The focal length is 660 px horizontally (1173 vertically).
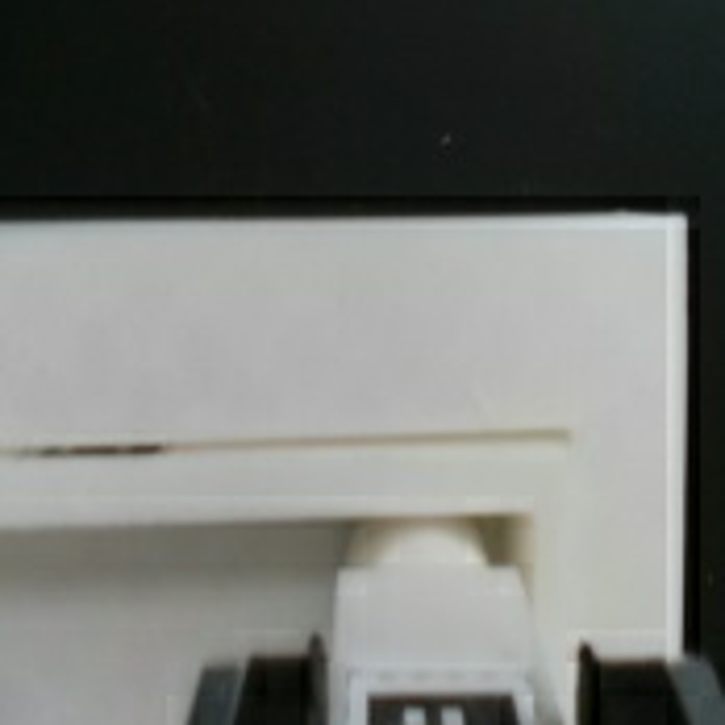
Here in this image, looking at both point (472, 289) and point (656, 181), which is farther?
point (656, 181)

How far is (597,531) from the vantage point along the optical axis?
0.115m

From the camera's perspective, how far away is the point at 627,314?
0.112 metres

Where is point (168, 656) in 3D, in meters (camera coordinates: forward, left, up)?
(0.144, 0.041, -0.035)

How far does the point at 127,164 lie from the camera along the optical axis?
5.41 inches

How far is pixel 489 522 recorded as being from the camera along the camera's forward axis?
12.1cm

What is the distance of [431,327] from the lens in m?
0.112

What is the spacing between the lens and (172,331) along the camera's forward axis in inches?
4.41

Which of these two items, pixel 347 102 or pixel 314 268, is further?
pixel 347 102

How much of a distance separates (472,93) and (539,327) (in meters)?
0.039

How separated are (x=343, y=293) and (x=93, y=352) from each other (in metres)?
0.041

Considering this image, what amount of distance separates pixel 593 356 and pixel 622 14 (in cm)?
4.9

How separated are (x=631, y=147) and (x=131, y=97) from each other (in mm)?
104

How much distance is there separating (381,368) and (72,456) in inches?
2.05

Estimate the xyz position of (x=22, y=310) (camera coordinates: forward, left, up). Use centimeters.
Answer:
(11.2, 5.5, 0.5)

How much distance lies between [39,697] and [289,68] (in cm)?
9.1

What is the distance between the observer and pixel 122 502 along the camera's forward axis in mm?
114

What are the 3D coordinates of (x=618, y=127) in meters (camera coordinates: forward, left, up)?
(0.138, -0.055, 0.028)

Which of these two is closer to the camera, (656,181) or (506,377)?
(506,377)

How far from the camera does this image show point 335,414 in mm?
113

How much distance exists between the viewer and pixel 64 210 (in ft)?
0.454
